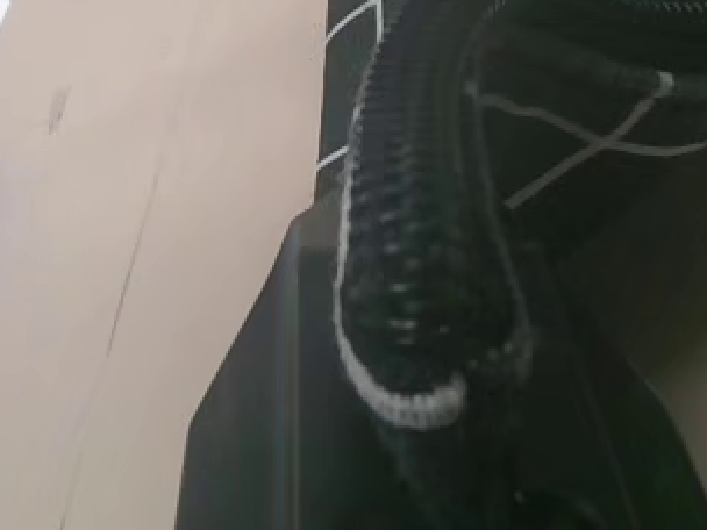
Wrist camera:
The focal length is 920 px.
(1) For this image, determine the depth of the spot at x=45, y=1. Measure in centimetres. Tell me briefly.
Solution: The spot at x=45, y=1 has a depth from the camera of 62.0 cm.
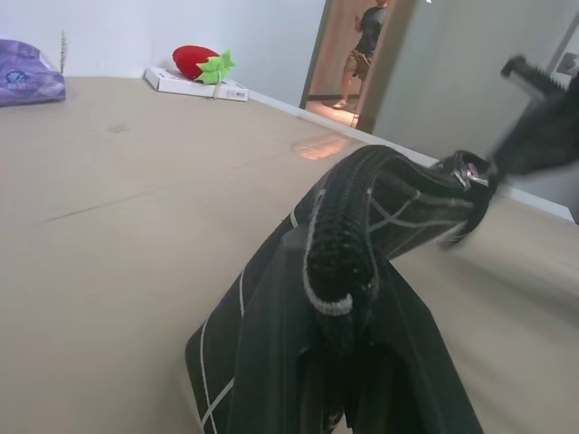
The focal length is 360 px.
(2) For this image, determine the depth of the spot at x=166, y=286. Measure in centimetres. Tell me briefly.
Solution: The spot at x=166, y=286 has a depth from the camera of 20.3 cm.
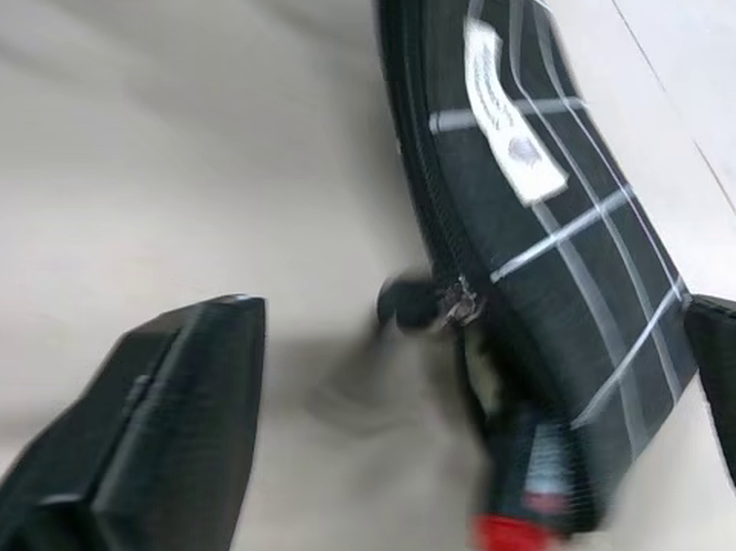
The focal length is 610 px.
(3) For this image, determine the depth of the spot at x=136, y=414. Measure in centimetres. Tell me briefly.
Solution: The spot at x=136, y=414 has a depth from the camera of 6.4 cm.
